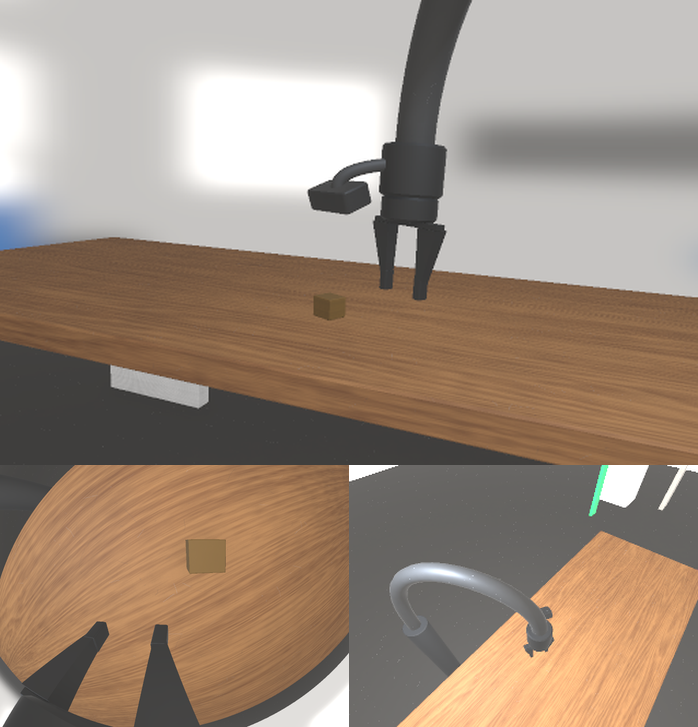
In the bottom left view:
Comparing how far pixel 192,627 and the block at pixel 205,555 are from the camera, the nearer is the block at pixel 205,555.
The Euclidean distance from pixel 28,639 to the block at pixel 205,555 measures 32.0 cm.
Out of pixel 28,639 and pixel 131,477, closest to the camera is pixel 131,477.
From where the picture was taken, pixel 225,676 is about 18.3 cm away.
